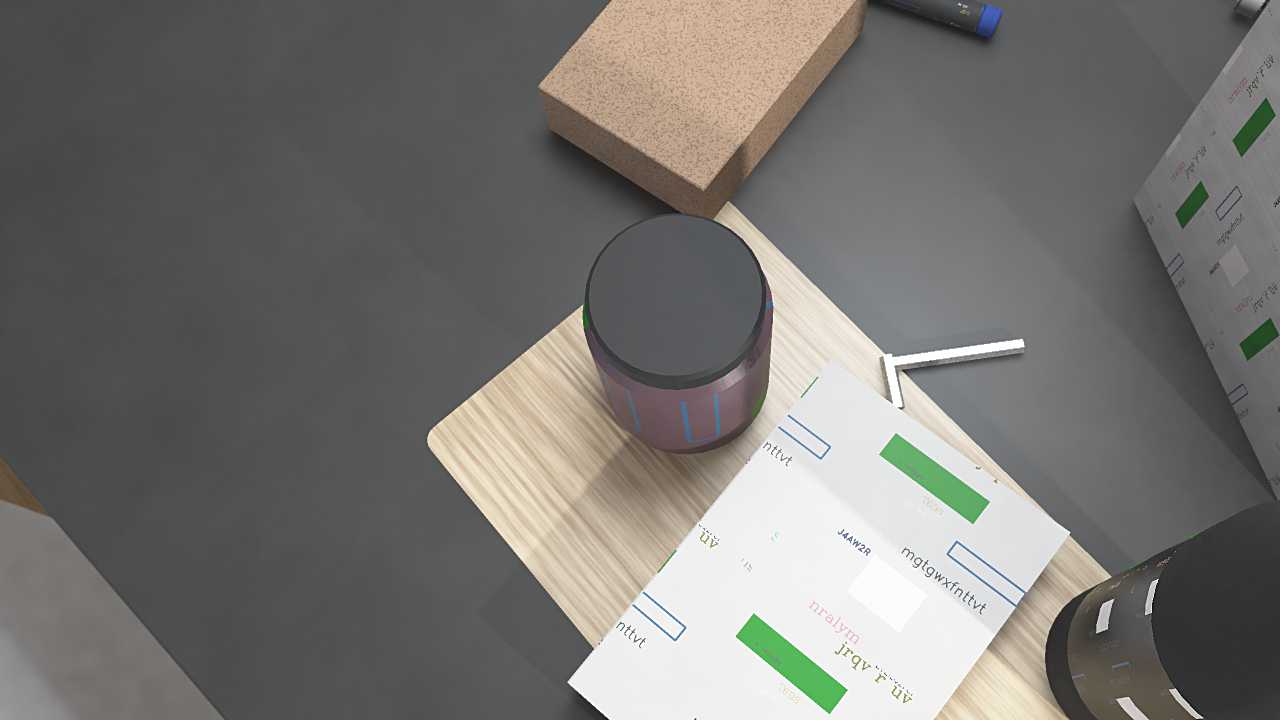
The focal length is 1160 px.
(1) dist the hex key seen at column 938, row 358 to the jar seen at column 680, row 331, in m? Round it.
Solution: 0.17
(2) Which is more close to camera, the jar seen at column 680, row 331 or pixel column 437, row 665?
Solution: jar seen at column 680, row 331
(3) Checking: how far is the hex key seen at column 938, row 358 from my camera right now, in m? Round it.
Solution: 0.59
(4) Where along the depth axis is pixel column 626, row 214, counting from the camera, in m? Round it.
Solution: 0.63
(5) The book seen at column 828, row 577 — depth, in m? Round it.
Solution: 0.53
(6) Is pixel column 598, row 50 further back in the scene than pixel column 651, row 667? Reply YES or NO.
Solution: YES.
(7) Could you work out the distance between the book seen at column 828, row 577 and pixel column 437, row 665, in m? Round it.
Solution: 0.19
